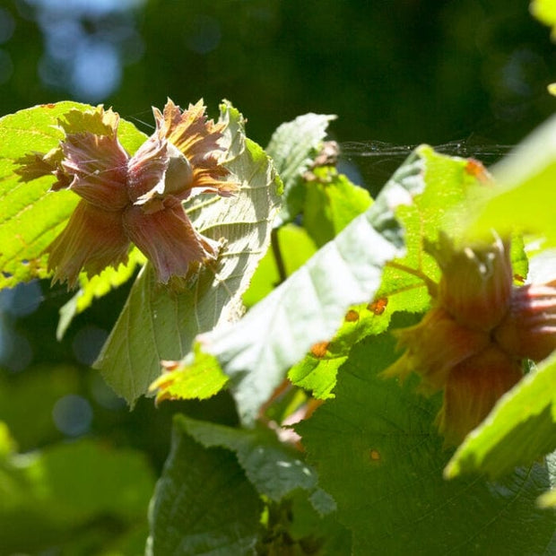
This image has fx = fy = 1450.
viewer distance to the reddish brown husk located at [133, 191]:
410 millimeters
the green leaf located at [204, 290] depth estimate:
417 millimeters
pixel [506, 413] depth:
324 millimeters
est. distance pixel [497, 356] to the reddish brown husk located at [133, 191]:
114 millimeters
